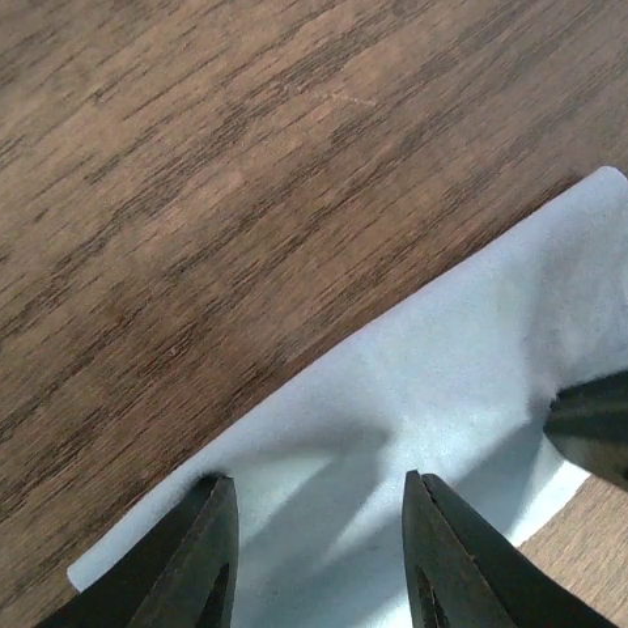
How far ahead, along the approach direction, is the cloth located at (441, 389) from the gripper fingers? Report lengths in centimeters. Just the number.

2.0

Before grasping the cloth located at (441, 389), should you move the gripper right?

yes

